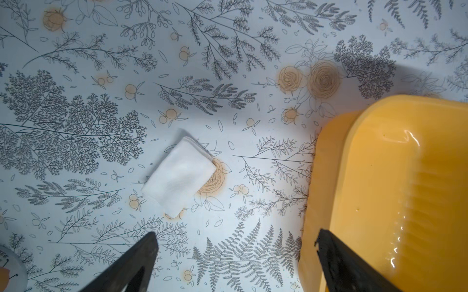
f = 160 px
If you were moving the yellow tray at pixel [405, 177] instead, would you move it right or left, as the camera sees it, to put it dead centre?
Left
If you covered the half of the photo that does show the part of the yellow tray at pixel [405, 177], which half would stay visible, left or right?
Left
